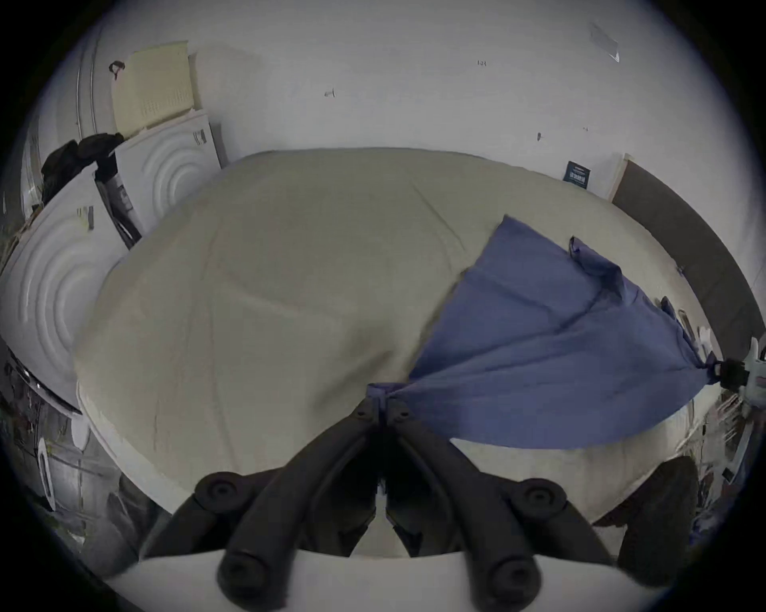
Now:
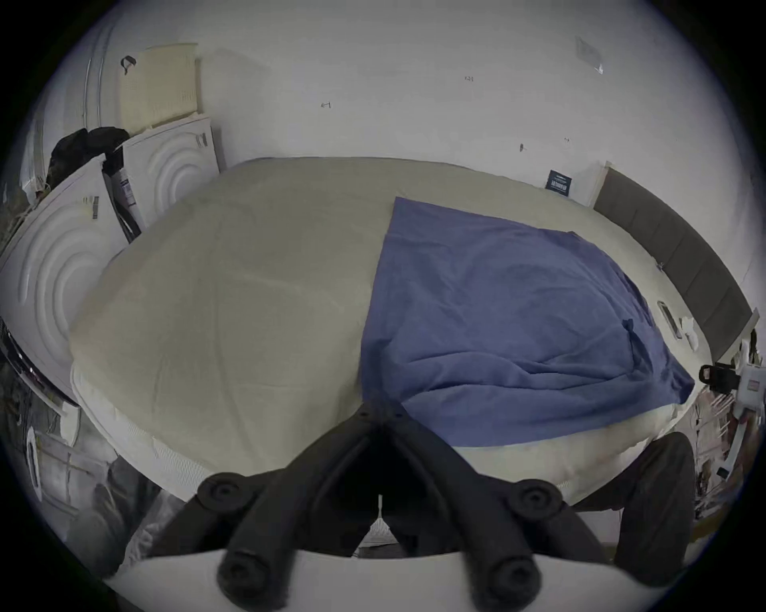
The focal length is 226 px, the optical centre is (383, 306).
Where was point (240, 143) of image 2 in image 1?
[241, 137]
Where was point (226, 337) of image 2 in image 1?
[222, 375]
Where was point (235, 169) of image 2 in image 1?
[237, 164]
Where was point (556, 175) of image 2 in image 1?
[574, 166]
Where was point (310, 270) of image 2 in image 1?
[312, 292]
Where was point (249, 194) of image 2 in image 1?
[248, 195]
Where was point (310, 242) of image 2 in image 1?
[312, 254]
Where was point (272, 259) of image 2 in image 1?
[269, 277]
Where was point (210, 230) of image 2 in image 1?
[206, 239]
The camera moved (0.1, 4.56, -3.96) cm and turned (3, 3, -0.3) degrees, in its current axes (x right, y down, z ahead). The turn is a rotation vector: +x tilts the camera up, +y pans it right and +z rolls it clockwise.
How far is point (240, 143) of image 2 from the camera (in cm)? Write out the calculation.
Same point in image 1: (241, 137)
Lens distortion: too large to triangulate
Depth ≈ 84.6 cm
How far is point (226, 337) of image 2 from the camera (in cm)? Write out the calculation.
Same point in image 1: (222, 375)
Lens distortion: too large to triangulate
Depth ≈ 21.7 cm
